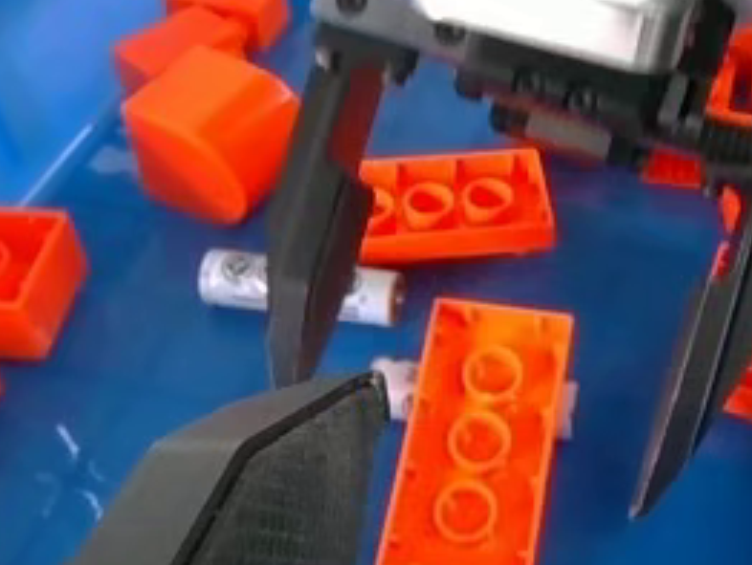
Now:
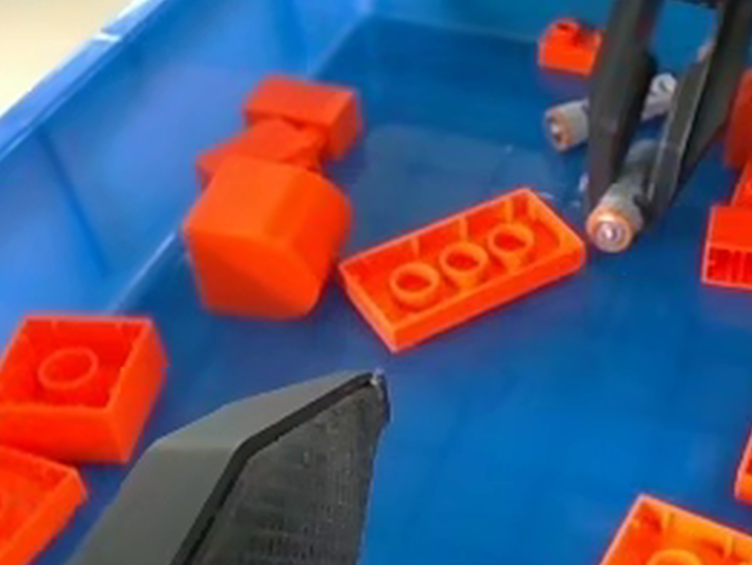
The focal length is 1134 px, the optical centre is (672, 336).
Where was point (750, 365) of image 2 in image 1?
[688, 261]
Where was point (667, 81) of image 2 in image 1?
out of view
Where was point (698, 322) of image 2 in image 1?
[636, 218]
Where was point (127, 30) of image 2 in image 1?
out of view
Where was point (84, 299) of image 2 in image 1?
out of view
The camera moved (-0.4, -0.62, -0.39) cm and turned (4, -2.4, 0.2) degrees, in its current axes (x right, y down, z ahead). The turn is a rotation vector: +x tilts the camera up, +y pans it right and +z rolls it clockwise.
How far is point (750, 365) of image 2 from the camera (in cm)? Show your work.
Match in image 1: (688, 261)
Lens distortion: small
Without the rotation = (688, 261) rotated by (-4, 2.4, -0.2) degrees = (735, 340)
Shift in y = 340 - 365 = -25 px
Pixels from centre = 340 - 336 = 4 px
Depth = (focal length * move down - pixels from centre * move ahead) / shift = (1134 * (-0.62) - 4 * (-0.39)) / (-25) = (-703.08 - (-1.56)) / (-25) = -701.52 / (-25) = 28.1 cm
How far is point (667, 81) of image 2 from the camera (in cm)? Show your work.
Match in image 1: out of view, so can't triangulate
Depth: about 35.8 cm
